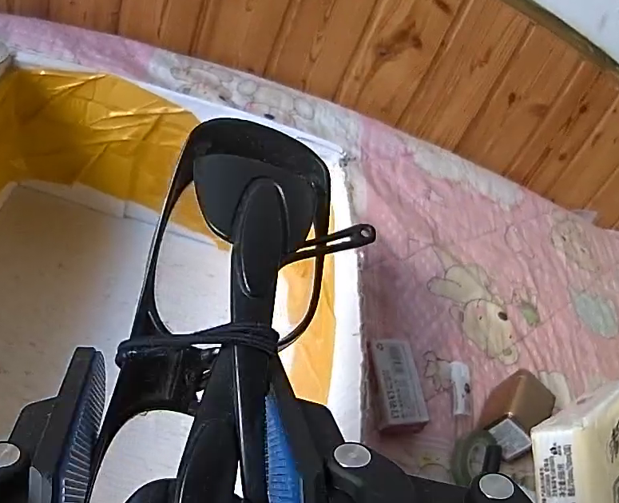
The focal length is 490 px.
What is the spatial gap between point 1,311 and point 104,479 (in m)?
0.124

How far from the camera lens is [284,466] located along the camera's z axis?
0.274 feet

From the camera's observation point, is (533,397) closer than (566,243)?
Yes

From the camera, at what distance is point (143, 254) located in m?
0.336

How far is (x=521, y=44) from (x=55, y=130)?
1.722ft

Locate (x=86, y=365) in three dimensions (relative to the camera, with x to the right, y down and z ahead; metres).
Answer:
(-0.046, 0.025, 0.095)

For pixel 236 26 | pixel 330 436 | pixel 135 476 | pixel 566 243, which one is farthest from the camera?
pixel 566 243

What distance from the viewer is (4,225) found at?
0.967 feet

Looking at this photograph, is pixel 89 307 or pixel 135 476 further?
pixel 89 307

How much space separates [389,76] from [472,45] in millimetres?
112

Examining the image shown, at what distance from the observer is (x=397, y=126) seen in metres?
0.616

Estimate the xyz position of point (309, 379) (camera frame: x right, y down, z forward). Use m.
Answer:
(0.002, 0.065, 0.250)

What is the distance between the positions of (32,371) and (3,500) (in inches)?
8.88

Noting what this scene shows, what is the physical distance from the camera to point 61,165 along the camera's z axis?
313 millimetres

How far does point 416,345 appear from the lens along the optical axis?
0.394m

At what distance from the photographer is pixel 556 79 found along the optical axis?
0.558m

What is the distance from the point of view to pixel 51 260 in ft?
0.980

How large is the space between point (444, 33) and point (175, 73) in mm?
313

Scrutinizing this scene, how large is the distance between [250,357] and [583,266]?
649 mm

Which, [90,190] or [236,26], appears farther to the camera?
[236,26]

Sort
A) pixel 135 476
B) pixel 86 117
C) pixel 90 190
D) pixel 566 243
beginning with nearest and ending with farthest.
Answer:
pixel 135 476 → pixel 86 117 → pixel 90 190 → pixel 566 243

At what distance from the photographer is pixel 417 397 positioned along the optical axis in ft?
1.128

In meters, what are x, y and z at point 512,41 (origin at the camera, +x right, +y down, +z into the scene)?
(0.260, -0.240, 0.525)
